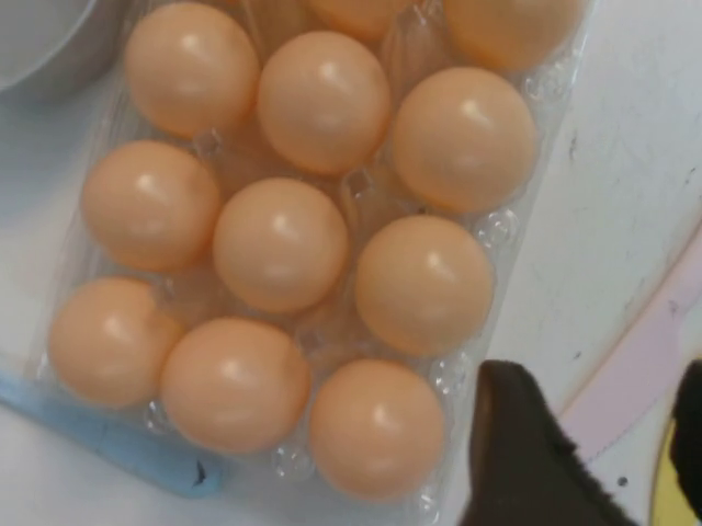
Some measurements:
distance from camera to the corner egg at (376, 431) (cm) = 19.8
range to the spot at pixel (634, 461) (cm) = 24.6
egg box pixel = (500, 230)
